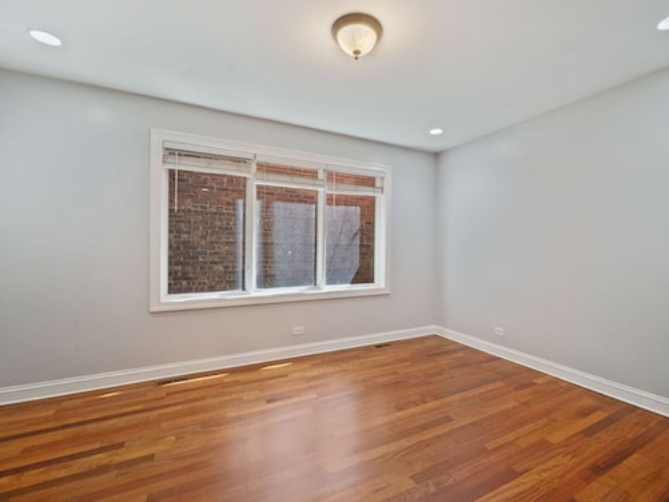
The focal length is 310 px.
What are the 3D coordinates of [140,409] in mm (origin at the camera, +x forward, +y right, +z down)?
(2662, -1455, 1211)

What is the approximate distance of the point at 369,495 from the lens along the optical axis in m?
1.62

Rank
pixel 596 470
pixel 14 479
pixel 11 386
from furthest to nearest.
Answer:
pixel 11 386 → pixel 14 479 → pixel 596 470

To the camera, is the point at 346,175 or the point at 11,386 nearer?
the point at 11,386

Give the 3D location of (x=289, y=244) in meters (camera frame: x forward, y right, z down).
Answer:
(3.84, -0.50, -0.08)

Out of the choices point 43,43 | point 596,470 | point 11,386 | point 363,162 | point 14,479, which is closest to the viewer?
point 596,470

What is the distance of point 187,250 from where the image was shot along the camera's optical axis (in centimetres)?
341

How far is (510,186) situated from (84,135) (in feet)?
13.7

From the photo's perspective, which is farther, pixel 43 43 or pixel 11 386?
pixel 11 386

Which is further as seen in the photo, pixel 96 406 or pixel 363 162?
pixel 363 162

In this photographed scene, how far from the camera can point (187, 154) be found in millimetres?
3292

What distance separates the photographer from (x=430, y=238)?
4.43 m

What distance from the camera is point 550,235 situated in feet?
9.60

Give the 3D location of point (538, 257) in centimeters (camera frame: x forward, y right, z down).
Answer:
(305, 215, 6)

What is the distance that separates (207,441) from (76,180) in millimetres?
2417

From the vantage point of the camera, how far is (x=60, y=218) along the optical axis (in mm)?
2931

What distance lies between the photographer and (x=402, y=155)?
425cm

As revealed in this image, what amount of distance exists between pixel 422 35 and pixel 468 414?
2700 millimetres

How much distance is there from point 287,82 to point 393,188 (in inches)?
79.8

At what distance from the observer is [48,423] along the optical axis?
2.52m

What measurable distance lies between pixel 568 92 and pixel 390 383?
308cm

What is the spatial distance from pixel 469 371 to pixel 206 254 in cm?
297

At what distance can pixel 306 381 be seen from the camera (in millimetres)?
3011
